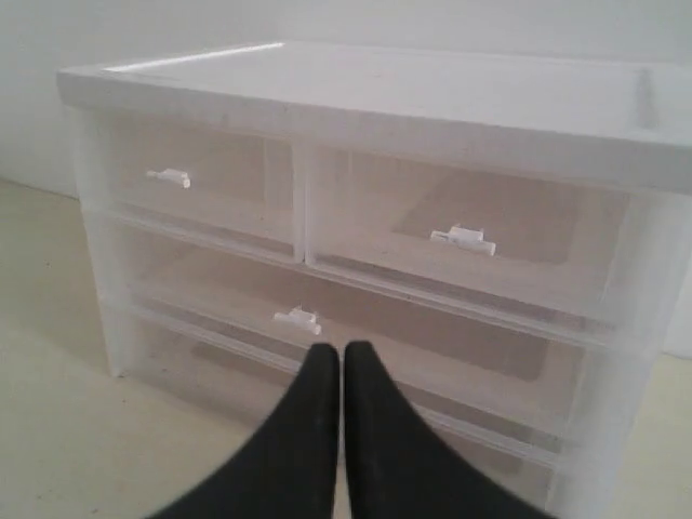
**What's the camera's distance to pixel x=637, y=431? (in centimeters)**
about 38 cm

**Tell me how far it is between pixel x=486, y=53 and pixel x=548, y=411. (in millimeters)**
about 287 mm

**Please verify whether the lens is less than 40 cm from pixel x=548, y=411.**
yes

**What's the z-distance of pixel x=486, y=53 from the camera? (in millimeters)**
about 435 mm

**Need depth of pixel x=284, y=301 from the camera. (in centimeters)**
about 33 cm

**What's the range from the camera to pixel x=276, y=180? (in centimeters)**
about 29 cm

